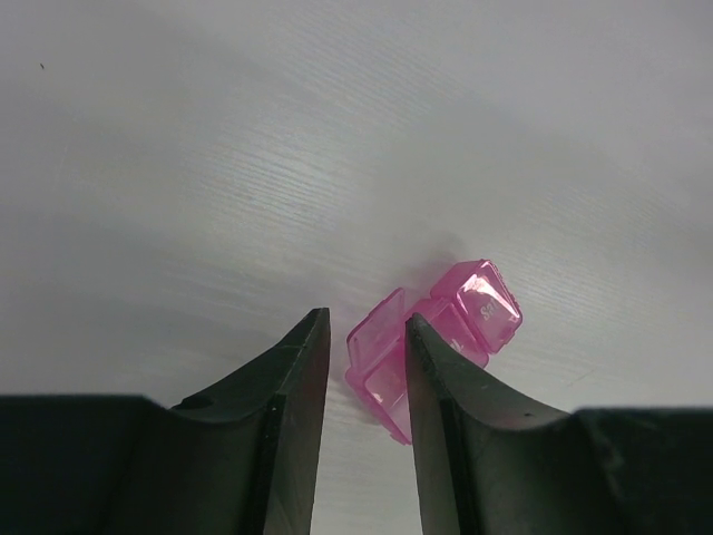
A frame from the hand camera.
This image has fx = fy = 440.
Question: How do the pink pill box @ (482, 305) and pixel (460, 86) compare, which is closer to the camera?
Answer: pink pill box @ (482, 305)

Question: please estimate depth for the white table @ (223, 145)
(in inches) Number only.
Answer: 6.8

Question: Tell me which of pixel (572, 211) and pixel (295, 363) is more distant from the lens.
Answer: pixel (572, 211)

Question: Distance from pixel (592, 28) to the white table @ (223, 145)? (in inches) Number only.
Answer: 9.7

Question: What's the 3D distance pixel (119, 100) to the pink pill box @ (482, 305)? (in inches) Number only.
Answer: 6.6

